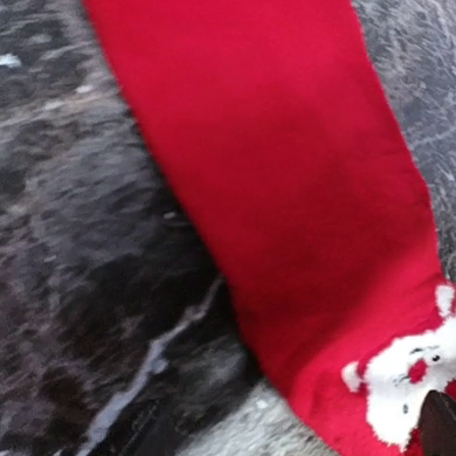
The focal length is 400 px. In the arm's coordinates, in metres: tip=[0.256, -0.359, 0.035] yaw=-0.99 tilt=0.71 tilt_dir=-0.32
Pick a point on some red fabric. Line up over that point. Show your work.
Red fabric: at (226, 25)
Spot straight below the gripper: (250, 384)
Gap right in the image ≈ -0.010 m
Gap up in the image ≈ 0.101 m
Image right, in the arm's axes = (cos(yaw), sin(yaw)) = (cos(-0.99), sin(-0.99)) = (0.549, -0.836)
Image up, in the arm's axes = (-sin(yaw), cos(yaw)) = (0.836, 0.549)
Move = gap right · image right + gap up · image up = -0.010 · (0.549, -0.836) + 0.101 · (0.836, 0.549) = (0.079, 0.064) m
New position = tip + move = (0.256, -0.359) + (0.079, 0.064) = (0.335, -0.295) m
Distance to move = √(0.079² + 0.064²) = 0.102 m
Lined up before moving (within 0.02 m)? 0.102 ≥ 0.02, so no
